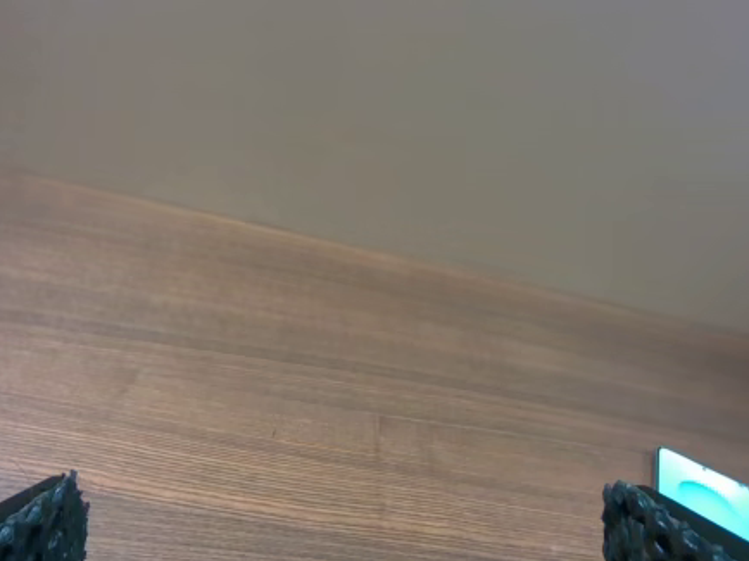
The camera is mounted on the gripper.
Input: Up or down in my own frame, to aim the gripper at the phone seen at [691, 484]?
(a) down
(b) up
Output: a
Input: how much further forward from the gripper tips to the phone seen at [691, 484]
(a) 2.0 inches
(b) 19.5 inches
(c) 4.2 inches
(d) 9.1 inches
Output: d
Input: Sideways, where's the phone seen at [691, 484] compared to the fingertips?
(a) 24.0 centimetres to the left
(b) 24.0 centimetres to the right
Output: b
